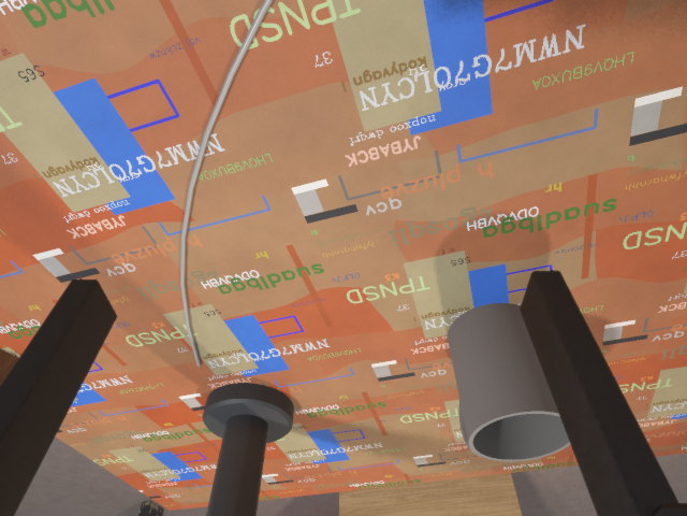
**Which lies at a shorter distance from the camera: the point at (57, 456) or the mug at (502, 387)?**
The mug at (502, 387).

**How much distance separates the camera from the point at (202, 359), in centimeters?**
41.0 centimeters.

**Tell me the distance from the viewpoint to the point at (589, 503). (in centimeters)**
236.1 centimeters.

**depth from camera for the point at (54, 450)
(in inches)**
78.4 inches.

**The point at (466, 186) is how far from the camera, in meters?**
0.283 meters.

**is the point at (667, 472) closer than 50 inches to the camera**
No.

